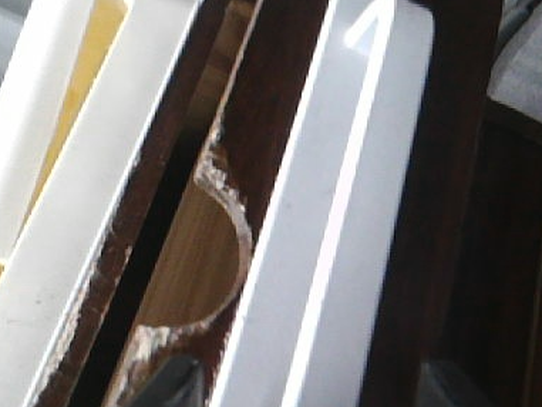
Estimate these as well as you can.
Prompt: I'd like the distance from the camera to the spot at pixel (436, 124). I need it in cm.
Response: Close to 20 centimetres.

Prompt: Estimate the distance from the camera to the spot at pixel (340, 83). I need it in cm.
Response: I'd estimate 19 centimetres.

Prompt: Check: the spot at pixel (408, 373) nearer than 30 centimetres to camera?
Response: yes

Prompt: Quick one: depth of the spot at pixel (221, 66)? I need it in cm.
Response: 32 centimetres.

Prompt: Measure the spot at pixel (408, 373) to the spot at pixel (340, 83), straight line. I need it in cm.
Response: The distance is about 8 centimetres.

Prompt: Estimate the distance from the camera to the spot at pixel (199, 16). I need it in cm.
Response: About 32 centimetres.

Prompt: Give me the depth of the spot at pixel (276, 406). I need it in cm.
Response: Depth: 16 centimetres.

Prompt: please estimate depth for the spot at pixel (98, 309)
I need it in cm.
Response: About 26 centimetres.

